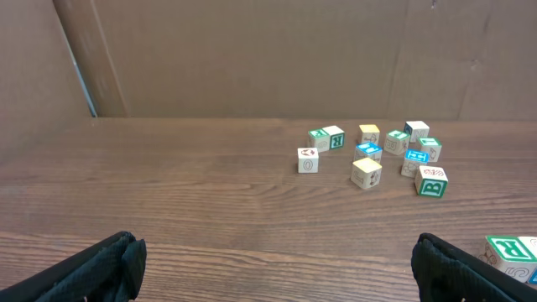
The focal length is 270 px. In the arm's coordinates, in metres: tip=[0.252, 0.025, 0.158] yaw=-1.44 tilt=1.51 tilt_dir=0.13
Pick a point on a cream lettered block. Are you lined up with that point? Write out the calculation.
Cream lettered block: pixel (366, 167)
Spot straight below the gripper: below the picture
Offset right in the picture ≈ 0.133 m
Offset up in the picture ≈ 0.256 m
Picture right, in the arm's axes = (cos(yaw), sin(yaw)) = (cos(-1.44), sin(-1.44)) = (0.130, -0.991)
Picture up, in the arm's axes = (-sin(yaw), cos(yaw)) = (0.991, 0.130)
Move = offset right × picture right + offset up × picture up = 0.133 × (0.130, -0.991) + 0.256 × (0.991, 0.130) = (0.271, -0.099) m
Goal = tip + move = (0.252, 0.025) + (0.271, -0.099) = (0.523, -0.074) m
Length of the move = √(0.271² + (-0.099)²) = 0.289 m
Lined up (within 0.02 m)? 0.289 ≥ 0.02, so no
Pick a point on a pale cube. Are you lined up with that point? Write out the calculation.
Pale cube: pixel (308, 153)
Spot straight below the gripper: below the picture
Offset right in the picture ≈ 0.057 m
Offset up in the picture ≈ 0.301 m
Picture right, in the arm's axes = (cos(yaw), sin(yaw)) = (cos(-1.44), sin(-1.44)) = (0.130, -0.991)
Picture up, in the arm's axes = (-sin(yaw), cos(yaw)) = (0.991, 0.130)
Move = offset right × picture right + offset up × picture up = 0.057 × (0.130, -0.991) + 0.301 × (0.991, 0.130) = (0.306, -0.017) m
Goal = tip + move = (0.252, 0.025) + (0.306, -0.017) = (0.558, 0.008) m
Length of the move = √(0.306² + (-0.017)²) = 0.306 m
Lined up (within 0.02 m)? 0.306 ≥ 0.02, so no
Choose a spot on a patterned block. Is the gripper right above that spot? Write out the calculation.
Patterned block: pixel (367, 150)
Spot straight below the gripper: below the picture
Offset right in the picture ≈ 0.149 m
Offset up in the picture ≈ 0.304 m
Picture right, in the arm's axes = (cos(yaw), sin(yaw)) = (cos(-1.44), sin(-1.44)) = (0.130, -0.991)
Picture up, in the arm's axes = (-sin(yaw), cos(yaw)) = (0.991, 0.130)
Move = offset right × picture right + offset up × picture up = 0.149 × (0.130, -0.991) + 0.304 × (0.991, 0.130) = (0.321, -0.108) m
Goal = tip + move = (0.252, 0.025) + (0.321, -0.108) = (0.573, -0.083) m
Length of the move = √(0.321² + (-0.108)²) = 0.339 m
Lined up (within 0.02 m)? 0.339 ≥ 0.02, so no
